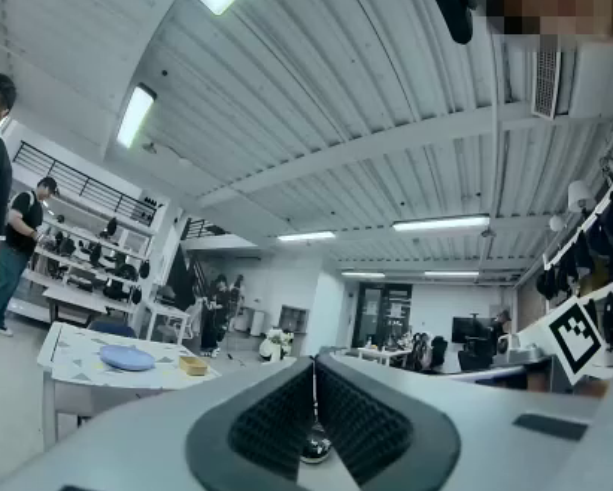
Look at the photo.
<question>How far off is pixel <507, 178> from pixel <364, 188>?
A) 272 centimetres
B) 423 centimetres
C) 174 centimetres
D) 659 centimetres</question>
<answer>C)</answer>
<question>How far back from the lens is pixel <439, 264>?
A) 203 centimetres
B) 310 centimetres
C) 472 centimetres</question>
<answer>C)</answer>
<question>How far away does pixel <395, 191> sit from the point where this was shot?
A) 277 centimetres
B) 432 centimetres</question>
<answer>A)</answer>
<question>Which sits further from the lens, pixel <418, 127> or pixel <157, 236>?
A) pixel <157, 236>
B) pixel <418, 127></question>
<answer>A)</answer>
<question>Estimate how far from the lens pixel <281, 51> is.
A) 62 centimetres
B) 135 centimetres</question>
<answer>B)</answer>
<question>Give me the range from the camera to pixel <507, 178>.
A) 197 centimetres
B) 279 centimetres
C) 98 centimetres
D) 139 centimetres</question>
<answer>A)</answer>
